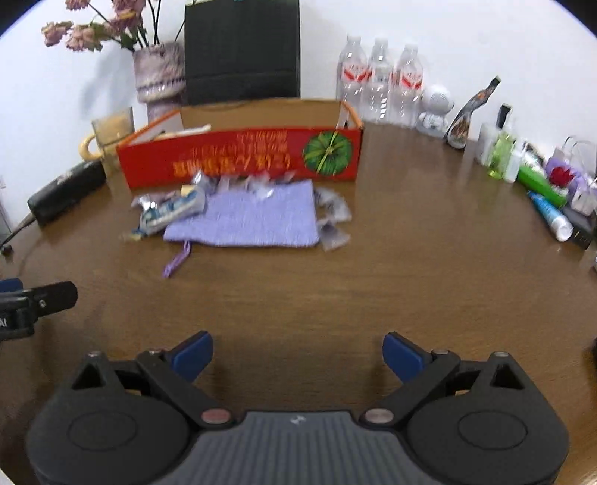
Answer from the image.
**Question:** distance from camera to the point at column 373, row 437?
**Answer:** It's about 1.9 inches away.

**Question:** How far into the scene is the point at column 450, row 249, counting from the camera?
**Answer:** Its depth is about 9.5 inches.

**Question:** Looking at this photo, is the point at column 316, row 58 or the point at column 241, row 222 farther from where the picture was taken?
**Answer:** The more distant is the point at column 316, row 58.

